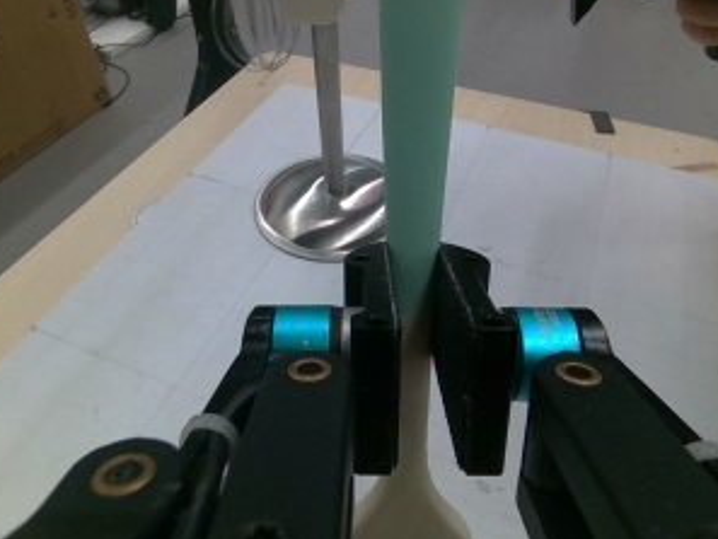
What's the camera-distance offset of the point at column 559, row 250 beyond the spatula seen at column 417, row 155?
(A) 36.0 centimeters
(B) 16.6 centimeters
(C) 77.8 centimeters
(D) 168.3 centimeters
(A)
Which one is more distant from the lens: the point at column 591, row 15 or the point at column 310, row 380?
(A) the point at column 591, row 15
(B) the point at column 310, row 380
(A)
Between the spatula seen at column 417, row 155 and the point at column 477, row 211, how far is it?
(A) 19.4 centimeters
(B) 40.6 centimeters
(B)
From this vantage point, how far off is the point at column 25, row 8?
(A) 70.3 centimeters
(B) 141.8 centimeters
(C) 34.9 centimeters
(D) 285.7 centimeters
(B)
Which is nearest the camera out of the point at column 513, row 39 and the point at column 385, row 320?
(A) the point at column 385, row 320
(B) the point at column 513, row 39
(A)
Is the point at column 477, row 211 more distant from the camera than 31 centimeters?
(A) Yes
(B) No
(A)
